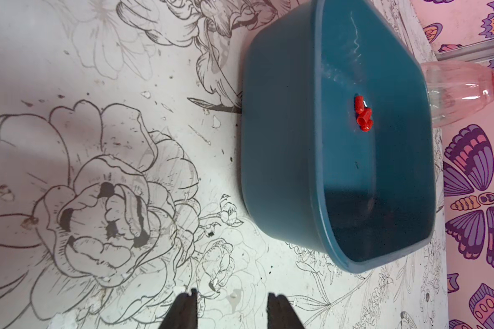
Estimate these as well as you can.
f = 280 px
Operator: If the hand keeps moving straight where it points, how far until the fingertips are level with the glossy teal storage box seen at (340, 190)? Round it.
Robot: About 16 cm.
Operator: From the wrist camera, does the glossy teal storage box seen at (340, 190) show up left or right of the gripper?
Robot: Right, no doubt.
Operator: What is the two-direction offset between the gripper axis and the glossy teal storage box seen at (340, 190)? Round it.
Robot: You'd move 10 cm to the right and 6 cm down.
